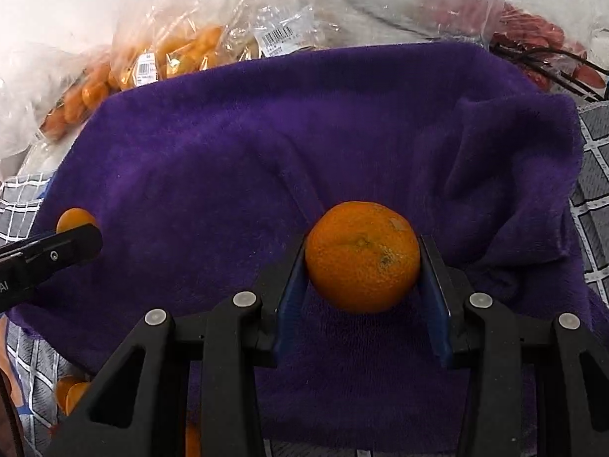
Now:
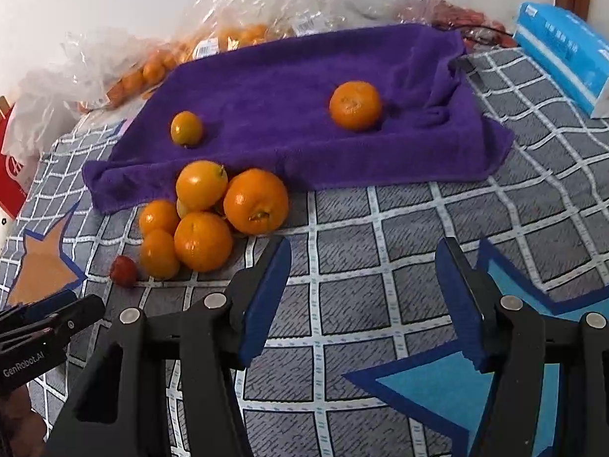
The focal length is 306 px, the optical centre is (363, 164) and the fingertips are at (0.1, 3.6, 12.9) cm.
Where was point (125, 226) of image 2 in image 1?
[53, 367]
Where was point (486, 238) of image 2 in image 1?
out of view
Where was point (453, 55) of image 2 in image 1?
[558, 166]
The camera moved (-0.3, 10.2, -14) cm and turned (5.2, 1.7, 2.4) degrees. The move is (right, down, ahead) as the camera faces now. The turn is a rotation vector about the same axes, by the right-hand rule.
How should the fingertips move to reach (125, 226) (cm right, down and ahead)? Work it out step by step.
In image 1: (53, 367)
Lens distortion: too large to triangulate
Depth by eye ≈ 20.1 cm
Right of the camera ≈ -20.5 cm
Down from the camera ≈ 5.3 cm
From the fingertips = (right, down, depth) − fingertips = (-20.5, 5.3, 20.1) − (0.1, 3.6, 12.9) = (-20.6, 1.7, 7.2) cm
If I closed now, would that point be between the fingertips? no
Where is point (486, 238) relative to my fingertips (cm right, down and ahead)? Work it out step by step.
In image 1: out of view, so can't triangulate
Depth by eye ≈ 17.0 cm
Right of the camera ≈ 7.4 cm
Down from the camera ≈ 4.4 cm
From the fingertips = (right, down, depth) − fingertips = (7.4, 4.4, 17.0) − (0.1, 3.6, 12.9) = (7.3, 0.8, 4.1) cm
If I closed now, would that point be between the fingertips? no
